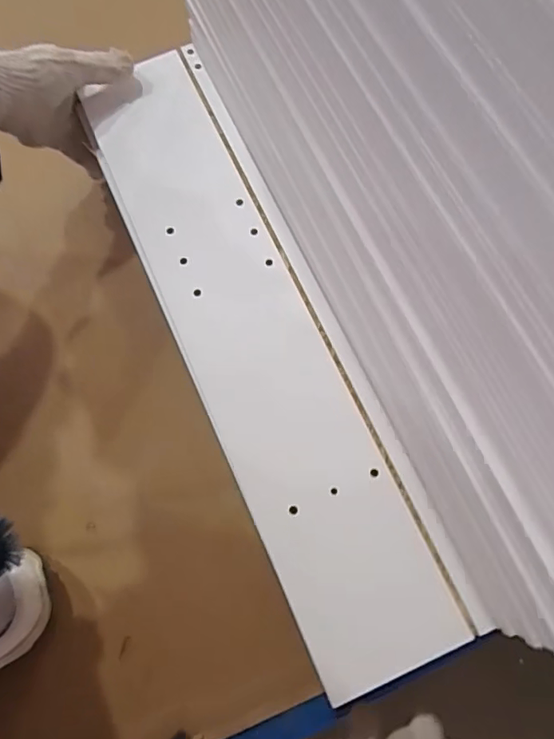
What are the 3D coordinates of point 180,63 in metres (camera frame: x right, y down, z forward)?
(-0.090, -0.287, 0.491)

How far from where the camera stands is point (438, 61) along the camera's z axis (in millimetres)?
174

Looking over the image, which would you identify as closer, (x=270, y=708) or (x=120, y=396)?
(x=270, y=708)

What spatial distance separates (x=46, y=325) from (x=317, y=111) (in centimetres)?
35.7

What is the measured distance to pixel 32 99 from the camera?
43.8 centimetres

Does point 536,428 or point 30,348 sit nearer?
point 536,428

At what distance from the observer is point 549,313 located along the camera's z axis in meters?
0.176

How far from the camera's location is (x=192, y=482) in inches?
18.53

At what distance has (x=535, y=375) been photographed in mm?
198

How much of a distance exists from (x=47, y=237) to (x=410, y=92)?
1.524ft

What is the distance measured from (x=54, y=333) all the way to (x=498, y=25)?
1.541 feet

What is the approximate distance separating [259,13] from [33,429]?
0.397 m

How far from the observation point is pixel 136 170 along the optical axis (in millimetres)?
457

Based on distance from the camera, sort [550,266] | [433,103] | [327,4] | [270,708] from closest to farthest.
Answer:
[550,266] < [433,103] < [327,4] < [270,708]

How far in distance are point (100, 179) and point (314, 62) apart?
35.4cm

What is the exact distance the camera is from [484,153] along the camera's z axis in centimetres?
17.5

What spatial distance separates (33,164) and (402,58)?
0.463 meters

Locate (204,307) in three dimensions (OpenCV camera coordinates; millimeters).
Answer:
(-59, -50, 420)

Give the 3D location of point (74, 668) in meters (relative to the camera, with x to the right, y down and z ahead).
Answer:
(-0.170, 0.252, 0.424)

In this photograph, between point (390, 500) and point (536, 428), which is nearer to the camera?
point (536, 428)

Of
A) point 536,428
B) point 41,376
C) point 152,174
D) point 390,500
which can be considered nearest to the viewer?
point 536,428

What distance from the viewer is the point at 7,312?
52.9cm

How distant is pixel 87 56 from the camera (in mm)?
455
